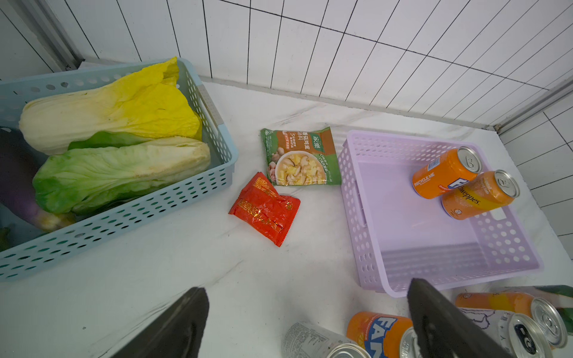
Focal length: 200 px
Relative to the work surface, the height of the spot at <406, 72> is 8.3 cm.
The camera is 33.3 cm above the work surface.
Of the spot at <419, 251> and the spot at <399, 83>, the spot at <419, 251> is lower.
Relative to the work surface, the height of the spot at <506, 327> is 13.8 cm.
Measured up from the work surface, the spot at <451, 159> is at 10.6 cm.
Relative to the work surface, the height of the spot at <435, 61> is 12.1 cm.
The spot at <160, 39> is 4.6 cm above the work surface.
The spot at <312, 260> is 0.0 cm above the work surface.
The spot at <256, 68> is 2.3 cm above the work surface.
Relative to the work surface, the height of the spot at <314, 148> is 1.6 cm.
